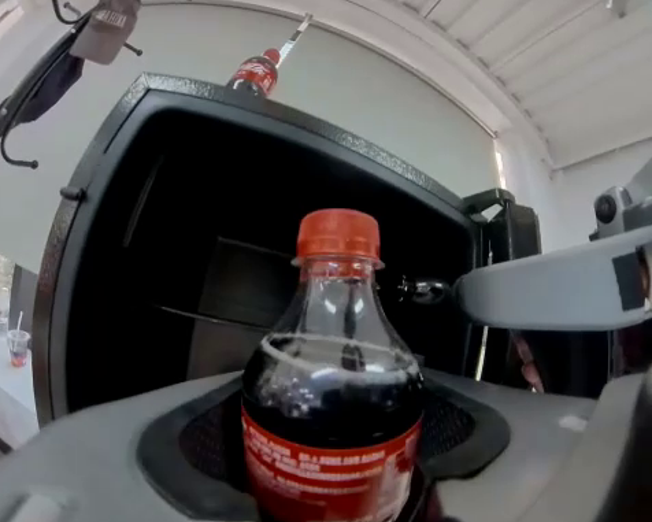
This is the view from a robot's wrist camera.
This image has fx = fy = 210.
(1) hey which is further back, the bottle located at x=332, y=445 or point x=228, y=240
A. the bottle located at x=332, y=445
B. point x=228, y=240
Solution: B
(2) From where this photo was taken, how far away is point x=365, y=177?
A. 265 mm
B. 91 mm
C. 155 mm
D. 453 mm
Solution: C
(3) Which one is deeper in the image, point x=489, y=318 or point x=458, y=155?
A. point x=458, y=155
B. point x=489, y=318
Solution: A
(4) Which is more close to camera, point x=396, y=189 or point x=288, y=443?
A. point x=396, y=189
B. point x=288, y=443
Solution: B
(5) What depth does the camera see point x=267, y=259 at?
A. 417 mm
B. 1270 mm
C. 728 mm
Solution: A
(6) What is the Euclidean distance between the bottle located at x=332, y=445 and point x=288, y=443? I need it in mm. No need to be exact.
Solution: 19 mm
